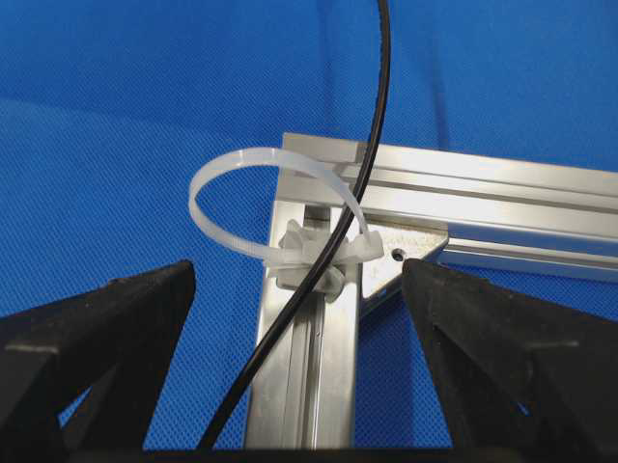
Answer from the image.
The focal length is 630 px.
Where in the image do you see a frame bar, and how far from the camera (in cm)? (x=309, y=387), 17.5 centimetres
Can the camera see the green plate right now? No.
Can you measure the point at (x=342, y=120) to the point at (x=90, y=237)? 10.9 centimetres.
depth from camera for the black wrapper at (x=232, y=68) I can't spot any black wrapper.
